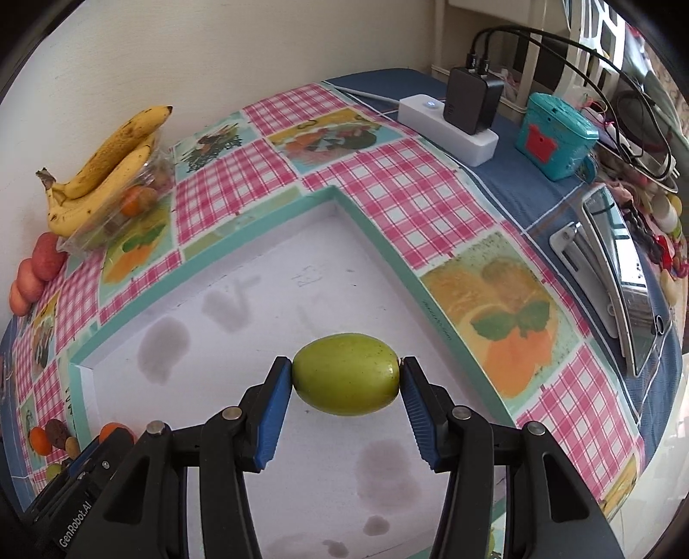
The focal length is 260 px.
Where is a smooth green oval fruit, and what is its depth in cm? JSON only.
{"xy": [340, 373], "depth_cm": 10.6}
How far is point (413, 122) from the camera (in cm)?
23.9
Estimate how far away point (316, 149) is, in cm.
22.9
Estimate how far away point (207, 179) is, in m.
0.238
